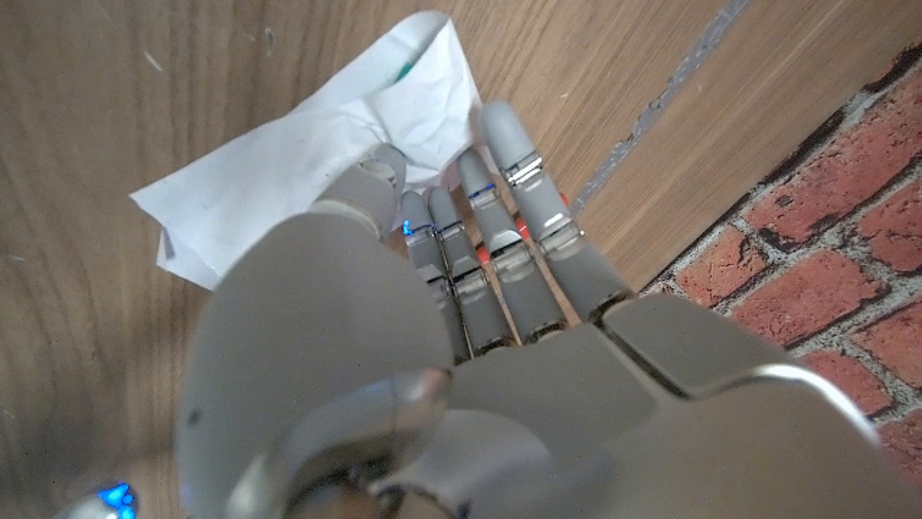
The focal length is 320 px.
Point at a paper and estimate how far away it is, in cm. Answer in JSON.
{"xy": [274, 195], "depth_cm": 13.6}
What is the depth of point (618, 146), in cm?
20.9
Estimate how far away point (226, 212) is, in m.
0.134
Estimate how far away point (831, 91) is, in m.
0.271
